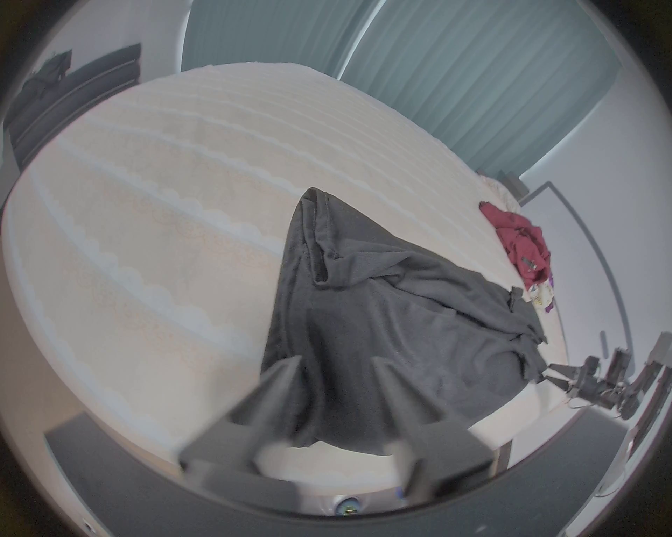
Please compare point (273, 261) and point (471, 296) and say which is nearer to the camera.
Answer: Point (273, 261).
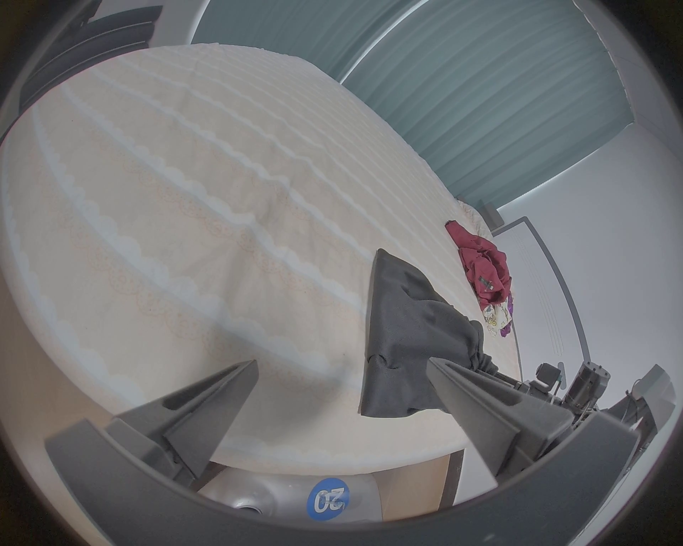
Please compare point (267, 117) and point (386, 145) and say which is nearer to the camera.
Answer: Point (267, 117).
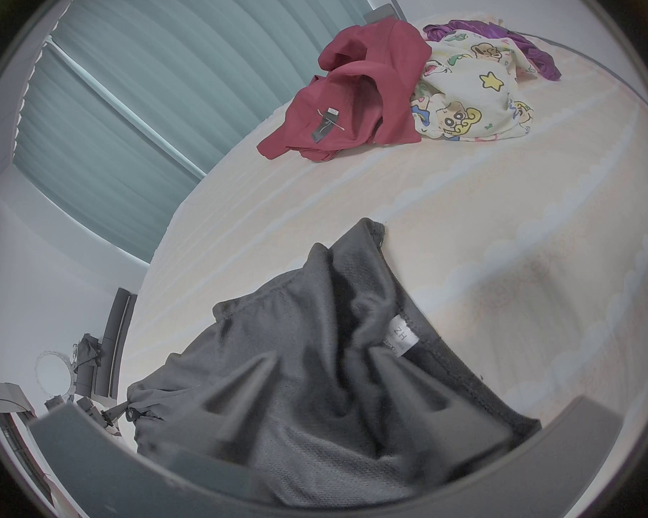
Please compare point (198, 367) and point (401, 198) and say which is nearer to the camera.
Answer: Point (401, 198).
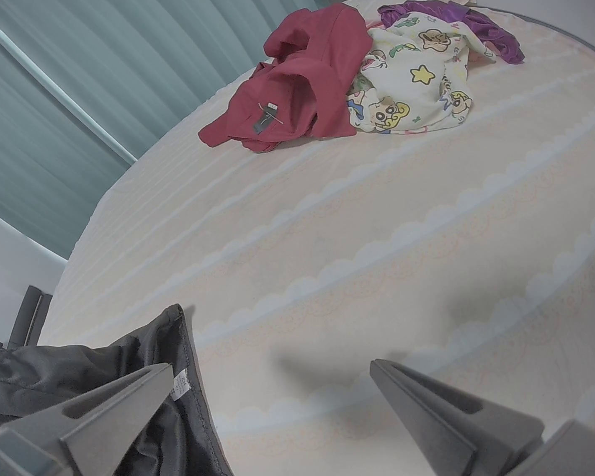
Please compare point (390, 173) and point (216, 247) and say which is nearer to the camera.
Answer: Point (390, 173).
